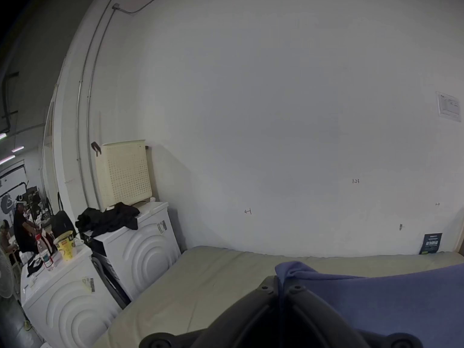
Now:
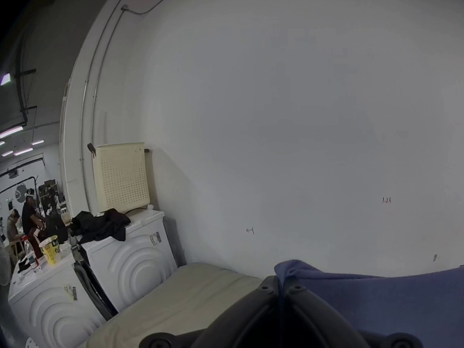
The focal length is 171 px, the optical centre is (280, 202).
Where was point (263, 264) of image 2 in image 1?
[259, 240]
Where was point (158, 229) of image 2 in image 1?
[164, 218]
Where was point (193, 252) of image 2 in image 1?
[194, 237]
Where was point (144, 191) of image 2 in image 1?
[147, 184]
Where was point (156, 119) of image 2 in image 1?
[154, 117]
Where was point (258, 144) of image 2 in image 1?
[254, 140]
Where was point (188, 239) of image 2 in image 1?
[190, 226]
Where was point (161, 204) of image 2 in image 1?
[161, 196]
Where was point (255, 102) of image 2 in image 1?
[251, 106]
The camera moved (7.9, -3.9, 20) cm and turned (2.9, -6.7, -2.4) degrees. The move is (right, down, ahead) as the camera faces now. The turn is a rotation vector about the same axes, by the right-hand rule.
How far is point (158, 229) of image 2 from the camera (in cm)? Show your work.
Same point in image 1: (164, 218)
Lens distortion: too large to triangulate
Estimated depth ~ 90.9 cm
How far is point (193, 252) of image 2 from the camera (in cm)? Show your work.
Same point in image 1: (194, 237)
Lens distortion: too large to triangulate
Estimated depth ~ 111.9 cm
